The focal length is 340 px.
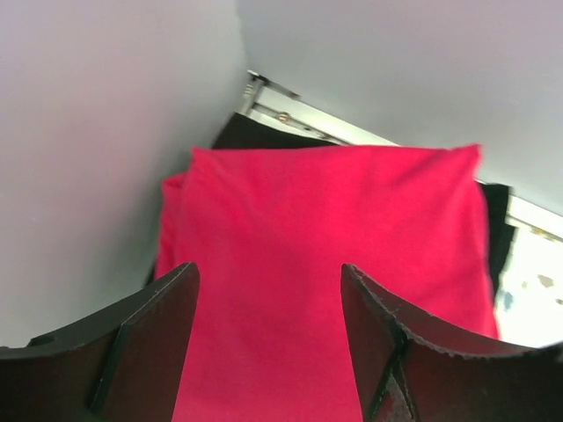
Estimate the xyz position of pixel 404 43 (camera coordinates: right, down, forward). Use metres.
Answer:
(0.083, -0.121, 0.241)

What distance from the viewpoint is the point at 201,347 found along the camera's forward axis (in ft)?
0.78

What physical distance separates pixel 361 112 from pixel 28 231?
294 mm

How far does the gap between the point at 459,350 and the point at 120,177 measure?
234mm

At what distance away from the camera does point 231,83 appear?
348 mm

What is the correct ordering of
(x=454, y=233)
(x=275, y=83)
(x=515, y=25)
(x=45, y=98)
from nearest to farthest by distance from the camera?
(x=45, y=98)
(x=515, y=25)
(x=454, y=233)
(x=275, y=83)

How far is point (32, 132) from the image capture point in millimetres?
156

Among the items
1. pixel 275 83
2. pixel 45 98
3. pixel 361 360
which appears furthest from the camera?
pixel 275 83

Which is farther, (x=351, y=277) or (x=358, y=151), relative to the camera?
(x=358, y=151)

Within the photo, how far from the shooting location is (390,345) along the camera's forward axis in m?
0.08

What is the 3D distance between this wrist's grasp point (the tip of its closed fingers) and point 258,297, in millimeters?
99

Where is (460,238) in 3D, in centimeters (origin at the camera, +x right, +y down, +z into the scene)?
(11.6, 1.7, 22.8)

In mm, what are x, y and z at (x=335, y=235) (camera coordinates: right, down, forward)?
(34, 15, 243)

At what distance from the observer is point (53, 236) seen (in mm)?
197

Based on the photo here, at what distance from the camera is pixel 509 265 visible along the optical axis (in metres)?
0.33

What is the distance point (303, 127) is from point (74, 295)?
0.26 meters

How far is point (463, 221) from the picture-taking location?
229 mm

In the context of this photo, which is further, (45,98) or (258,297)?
(258,297)

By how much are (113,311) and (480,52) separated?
0.25 metres

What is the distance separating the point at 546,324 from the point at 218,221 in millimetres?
322

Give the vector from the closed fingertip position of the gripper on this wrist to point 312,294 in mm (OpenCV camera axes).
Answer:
(26, 31, 88)

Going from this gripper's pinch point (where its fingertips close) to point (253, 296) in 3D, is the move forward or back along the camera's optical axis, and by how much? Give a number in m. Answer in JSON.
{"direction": "forward", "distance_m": 0.093}

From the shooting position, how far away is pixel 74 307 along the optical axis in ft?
0.80

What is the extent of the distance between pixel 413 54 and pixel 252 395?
264 mm

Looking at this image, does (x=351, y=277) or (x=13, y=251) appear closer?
(x=351, y=277)

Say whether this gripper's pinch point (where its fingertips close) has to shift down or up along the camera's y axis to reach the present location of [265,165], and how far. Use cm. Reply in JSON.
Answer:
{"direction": "up", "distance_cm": 6.1}

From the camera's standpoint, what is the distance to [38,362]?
52 mm
